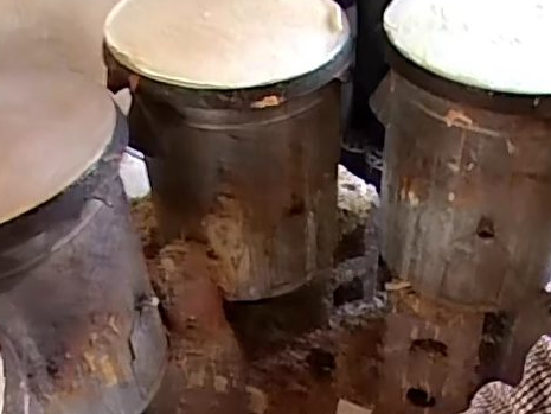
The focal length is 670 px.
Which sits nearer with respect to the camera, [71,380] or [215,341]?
[71,380]

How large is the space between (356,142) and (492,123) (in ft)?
2.465

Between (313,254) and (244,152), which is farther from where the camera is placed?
(313,254)

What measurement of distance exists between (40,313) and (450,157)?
66.0 centimetres

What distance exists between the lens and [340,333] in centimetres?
164.9

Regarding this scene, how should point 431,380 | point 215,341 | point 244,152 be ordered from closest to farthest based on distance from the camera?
point 244,152
point 215,341
point 431,380

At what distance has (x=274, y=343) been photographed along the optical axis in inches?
63.43

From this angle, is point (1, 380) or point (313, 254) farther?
point (313, 254)

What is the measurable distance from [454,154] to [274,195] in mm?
317

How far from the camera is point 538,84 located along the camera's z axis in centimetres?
112.9

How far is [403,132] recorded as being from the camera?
3.600 feet

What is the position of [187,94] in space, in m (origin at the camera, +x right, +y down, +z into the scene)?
(-0.127, -0.164, 0.980)

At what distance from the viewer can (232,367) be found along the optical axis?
4.116 feet

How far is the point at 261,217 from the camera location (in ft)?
3.907

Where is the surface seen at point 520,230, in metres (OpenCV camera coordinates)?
(0.424, 0.041, 1.130)

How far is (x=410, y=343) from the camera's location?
1348 mm

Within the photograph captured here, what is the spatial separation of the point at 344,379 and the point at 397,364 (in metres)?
0.253

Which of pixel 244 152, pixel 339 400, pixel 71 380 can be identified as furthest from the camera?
pixel 339 400

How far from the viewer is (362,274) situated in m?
1.640

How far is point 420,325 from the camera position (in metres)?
1.316

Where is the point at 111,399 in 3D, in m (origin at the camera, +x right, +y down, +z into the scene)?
(-0.254, 0.299, 1.052)

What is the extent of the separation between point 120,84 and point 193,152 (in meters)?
0.155

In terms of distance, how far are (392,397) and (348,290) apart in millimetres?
287
